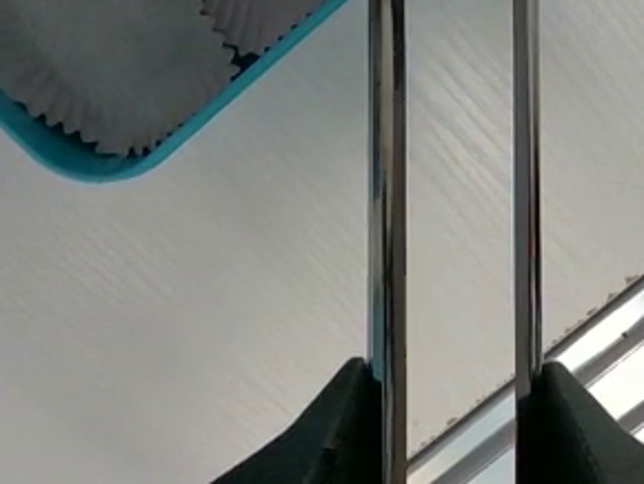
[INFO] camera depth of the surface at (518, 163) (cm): 28
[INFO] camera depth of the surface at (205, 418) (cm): 32
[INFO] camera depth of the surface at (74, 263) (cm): 30
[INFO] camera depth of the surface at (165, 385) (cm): 31
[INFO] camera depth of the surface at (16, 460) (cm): 32
